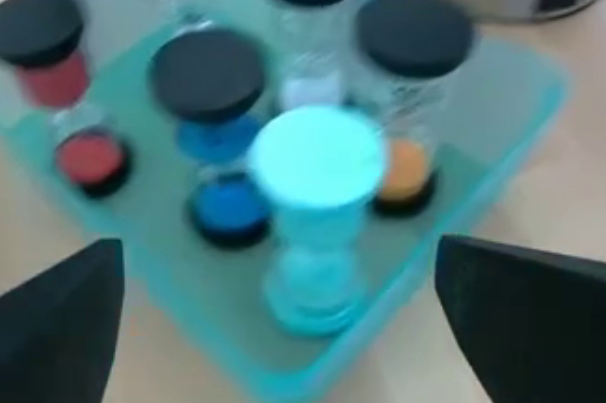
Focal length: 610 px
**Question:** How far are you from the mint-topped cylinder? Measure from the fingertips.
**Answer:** 81 millimeters

